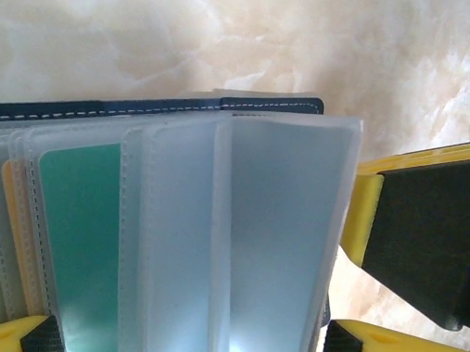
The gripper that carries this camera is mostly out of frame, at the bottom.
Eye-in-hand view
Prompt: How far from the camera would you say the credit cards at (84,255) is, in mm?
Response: ~86 mm

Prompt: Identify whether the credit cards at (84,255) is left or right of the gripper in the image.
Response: Left

